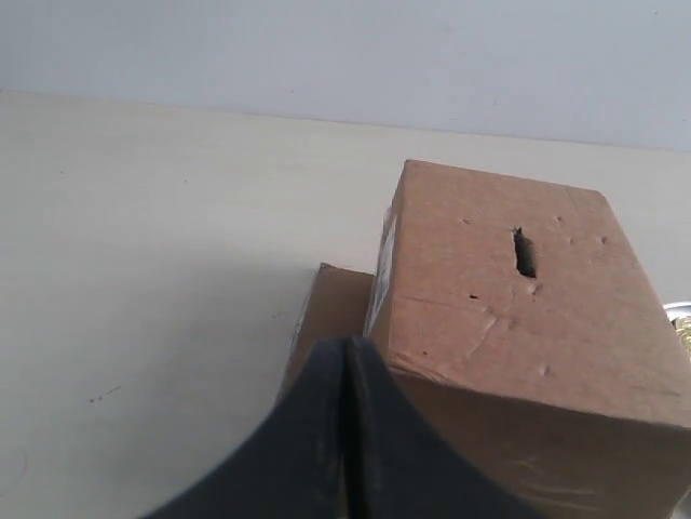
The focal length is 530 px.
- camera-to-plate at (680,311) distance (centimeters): 41.2
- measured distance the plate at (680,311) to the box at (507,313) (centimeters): 24.7
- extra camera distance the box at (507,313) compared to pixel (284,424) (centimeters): 16.7
